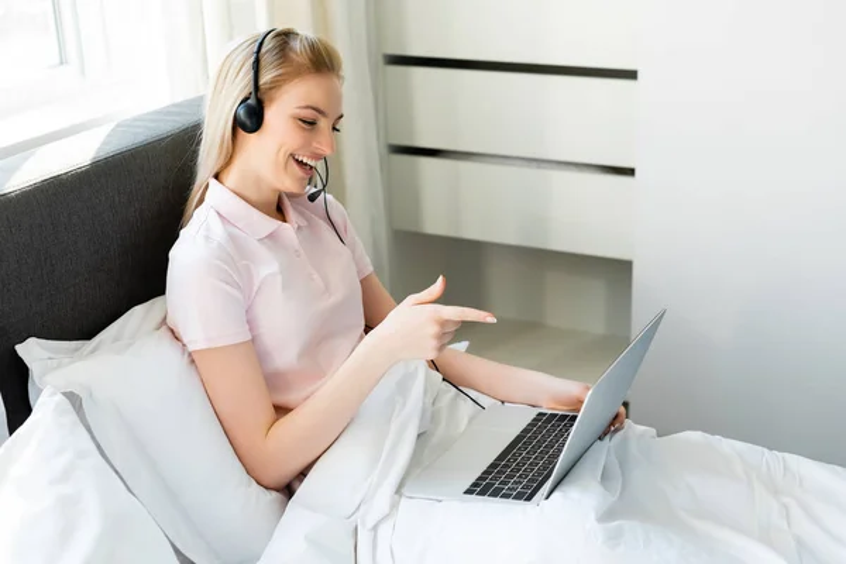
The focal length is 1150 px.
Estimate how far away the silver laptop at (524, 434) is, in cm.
164.1
